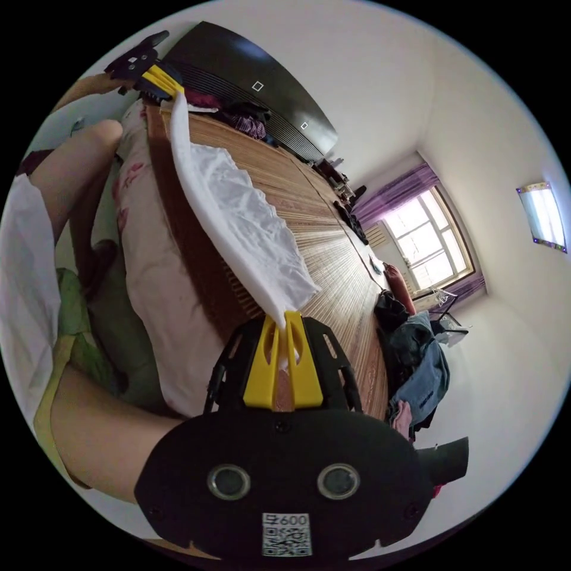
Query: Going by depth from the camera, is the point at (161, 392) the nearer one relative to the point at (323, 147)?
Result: yes
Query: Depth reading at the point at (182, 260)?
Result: roughly 32.0cm
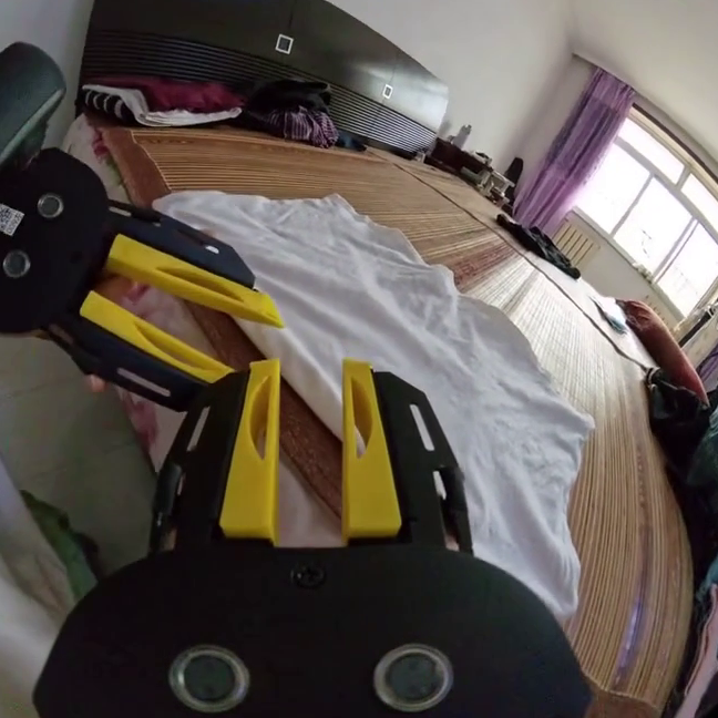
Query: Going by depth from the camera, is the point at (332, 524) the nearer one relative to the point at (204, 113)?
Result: yes
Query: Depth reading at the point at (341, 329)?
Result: roughly 42.0cm
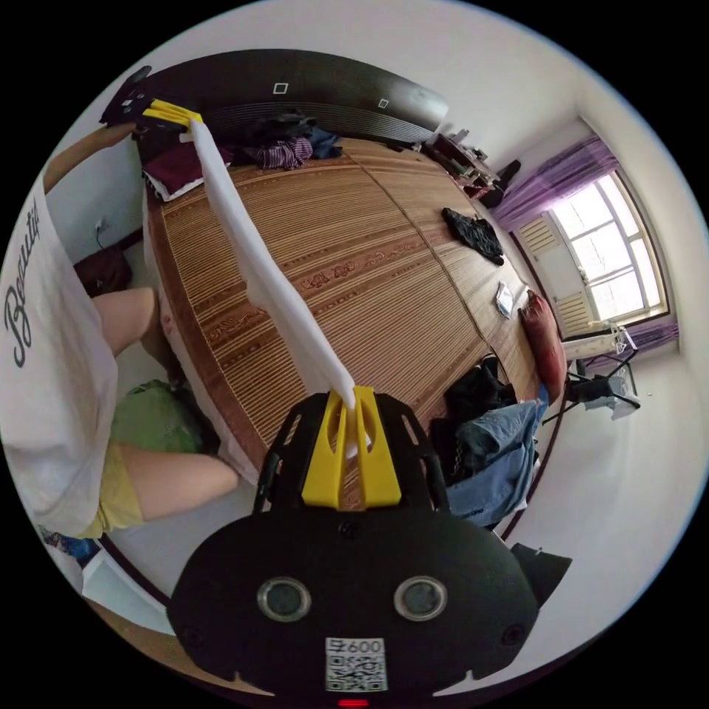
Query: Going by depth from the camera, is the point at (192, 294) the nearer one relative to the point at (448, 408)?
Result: yes
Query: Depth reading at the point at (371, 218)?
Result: roughly 100.4cm
